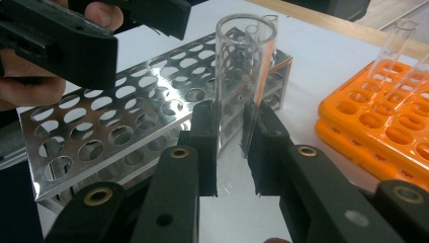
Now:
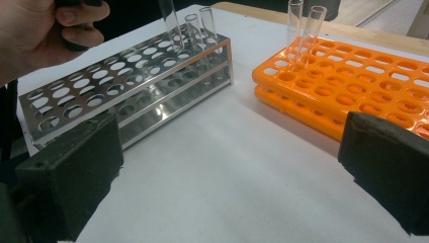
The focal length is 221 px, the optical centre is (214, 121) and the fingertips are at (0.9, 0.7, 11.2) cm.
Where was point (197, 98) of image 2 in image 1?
[240, 126]
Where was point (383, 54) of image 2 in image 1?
out of view
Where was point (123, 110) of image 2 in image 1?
[153, 143]
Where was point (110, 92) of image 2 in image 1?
[141, 125]
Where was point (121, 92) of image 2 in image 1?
[157, 127]
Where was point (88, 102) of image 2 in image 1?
[112, 139]
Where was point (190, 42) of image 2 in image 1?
[243, 57]
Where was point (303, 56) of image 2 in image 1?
[388, 90]
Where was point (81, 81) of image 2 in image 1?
[101, 100]
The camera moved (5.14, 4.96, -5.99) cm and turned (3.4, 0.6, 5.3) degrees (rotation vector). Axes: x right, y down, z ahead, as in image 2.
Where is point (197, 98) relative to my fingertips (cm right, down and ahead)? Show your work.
In image 1: (240, 126)
Lens distortion: small
Without the rotation = (240, 126) rotated by (-3.4, -0.6, -5.3) degrees = (239, 137)
Disparity in x = 239 - 197 = 42 px
Pixels from centre = 239 - 214 = 25 px
Depth = (focal length · move right - pixels from centre · move ahead) / disparity = (221 · 5.14 - 25 · (-5.99)) / 42 = (1135.94 - (-149.75)) / 42 = 1285.69 / 42 = 30.6 cm
Right of the camera = (x - centre x) · depth / focal length = (197 - 214) · 30.6 / 221 = -2.4 cm
Down from the camera = (y - centre y) · depth / focal length = (98 - 121) · 30.6 / 221 = -3.2 cm
Offset = (right, down, depth) - fingertips = (-2.4, -3.2, 30.6) - (0.9, 0.7, 11.2) = (-3.3, -3.9, 19.4) cm
Is that point where the fingertips would close? no
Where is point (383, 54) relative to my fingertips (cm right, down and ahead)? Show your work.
In image 1: out of view, so can't triangulate
Depth by eye ≈ 25.5 cm
Right of the camera ≈ 19.8 cm
Down from the camera ≈ -7.8 cm
Offset = (right, down, depth) - fingertips = (19.8, -7.8, 25.5) - (0.9, 0.7, 11.2) = (18.9, -8.5, 14.3) cm
Is that point where the fingertips would close? no
